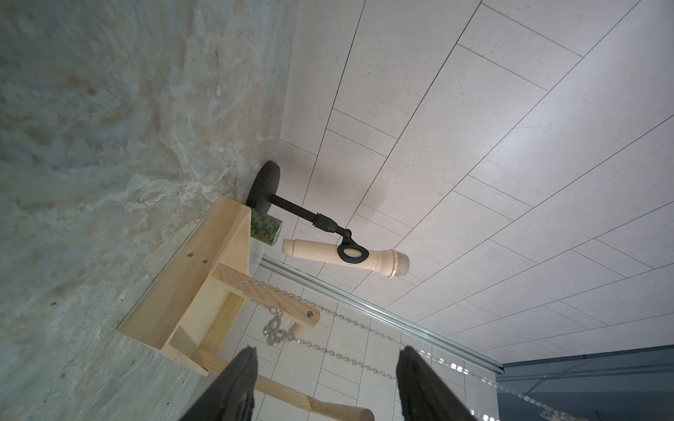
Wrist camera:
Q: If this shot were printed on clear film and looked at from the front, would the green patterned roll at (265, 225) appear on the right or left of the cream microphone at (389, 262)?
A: left
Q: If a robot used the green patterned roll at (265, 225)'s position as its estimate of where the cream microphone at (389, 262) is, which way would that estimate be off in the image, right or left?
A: left
